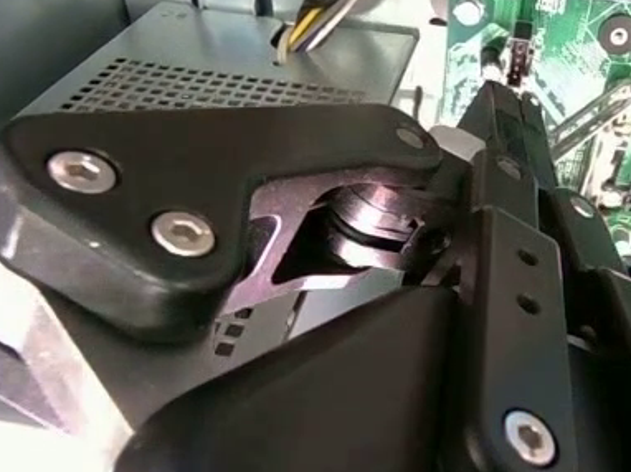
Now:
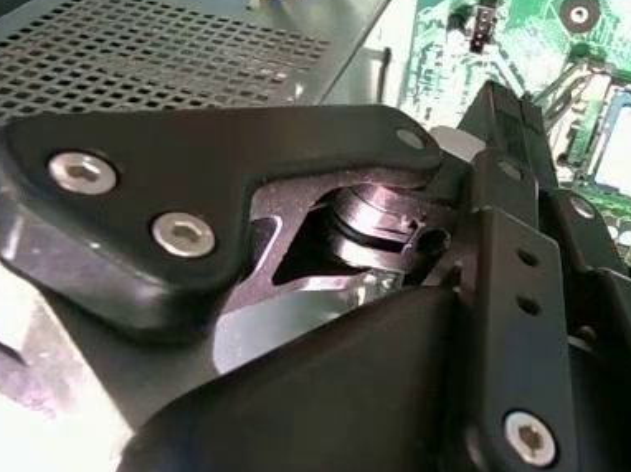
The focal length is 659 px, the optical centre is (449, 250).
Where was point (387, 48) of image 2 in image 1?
[418, 87]
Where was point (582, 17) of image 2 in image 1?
[622, 38]
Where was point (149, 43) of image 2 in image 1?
hidden
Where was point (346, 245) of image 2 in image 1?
moved
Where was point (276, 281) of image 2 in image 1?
on the gripper
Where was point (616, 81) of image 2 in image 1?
out of view
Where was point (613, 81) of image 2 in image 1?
out of view
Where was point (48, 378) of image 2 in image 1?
on the gripper
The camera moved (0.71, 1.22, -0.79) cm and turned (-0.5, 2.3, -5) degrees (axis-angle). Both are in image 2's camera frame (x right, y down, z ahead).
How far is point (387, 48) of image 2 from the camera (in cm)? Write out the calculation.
Match in image 1: (418, 87)
Lens distortion: small
With the camera's turn undone = (418, 87) rotated by (0.5, -2.3, 5) degrees = (406, 77)
Shift in y = 77 − 48 = 29 px
Pixels from centre = 77 − 250 = -173 px
Depth = (focal length × move down − pixels from centre × move ahead) ÷ shift = (659 × 1.22 − (-173) × (-0.79)) ÷ 29 = (803.98 − 136.67) ÷ 29 = 667.31 ÷ 29 = 23.0 cm
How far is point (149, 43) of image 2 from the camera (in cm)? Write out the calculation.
Match in image 1: hidden, so can't triangulate
Estimated depth ≈ 16.9 cm
